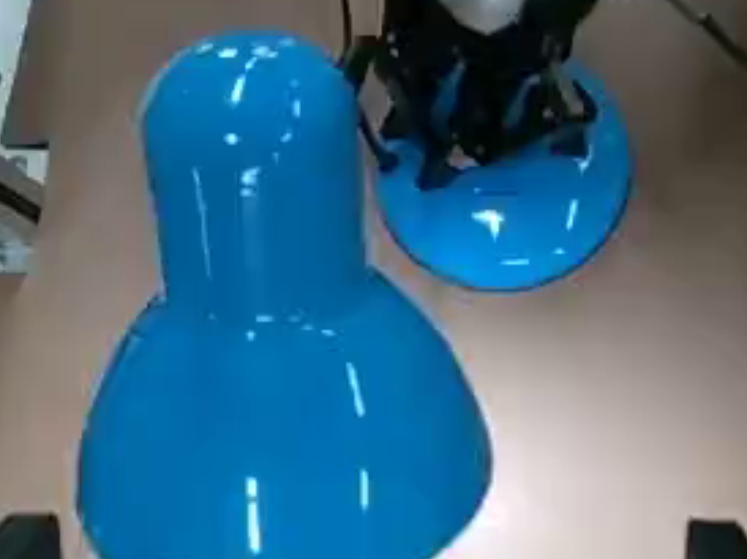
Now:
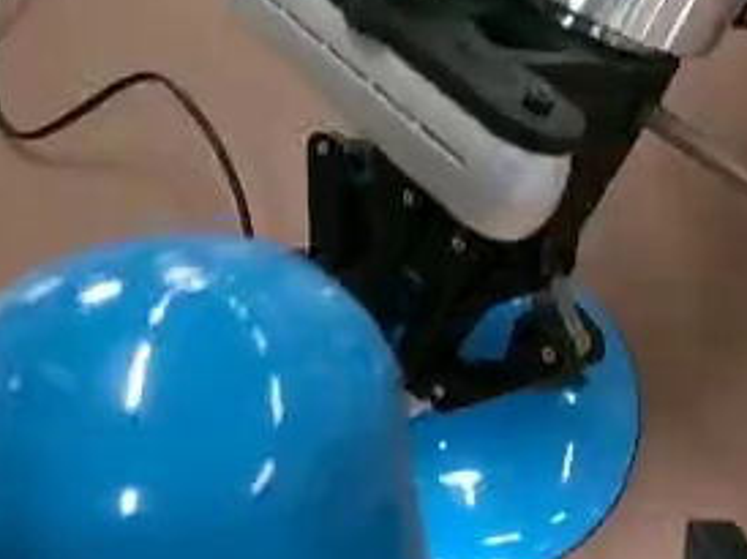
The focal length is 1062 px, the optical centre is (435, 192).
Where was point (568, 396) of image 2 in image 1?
[580, 164]
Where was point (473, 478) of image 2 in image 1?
[498, 218]
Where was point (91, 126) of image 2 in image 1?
out of view
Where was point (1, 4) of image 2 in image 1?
out of view
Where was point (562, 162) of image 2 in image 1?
out of view
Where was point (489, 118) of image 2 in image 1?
out of view
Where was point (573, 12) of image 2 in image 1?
out of view
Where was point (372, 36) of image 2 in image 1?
out of view
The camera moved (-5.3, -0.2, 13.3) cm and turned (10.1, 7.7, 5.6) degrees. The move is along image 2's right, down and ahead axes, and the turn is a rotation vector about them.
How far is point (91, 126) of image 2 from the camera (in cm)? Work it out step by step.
Match in image 1: out of view, so can't triangulate
Estimated depth ≈ 51.6 cm
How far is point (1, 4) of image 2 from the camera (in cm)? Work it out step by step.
Match in image 1: out of view, so can't triangulate
Estimated depth ≈ 55.6 cm
